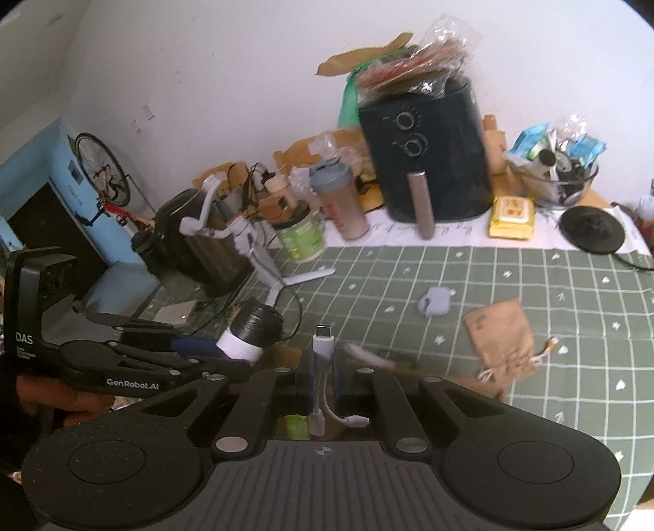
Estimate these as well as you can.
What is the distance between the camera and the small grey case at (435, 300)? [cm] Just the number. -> 46.3
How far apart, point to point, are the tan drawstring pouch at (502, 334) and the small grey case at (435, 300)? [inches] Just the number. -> 4.9
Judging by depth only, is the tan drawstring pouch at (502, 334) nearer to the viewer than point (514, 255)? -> yes
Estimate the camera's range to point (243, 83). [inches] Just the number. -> 38.9
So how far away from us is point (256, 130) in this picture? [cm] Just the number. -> 113.8
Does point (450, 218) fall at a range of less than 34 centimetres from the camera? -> no
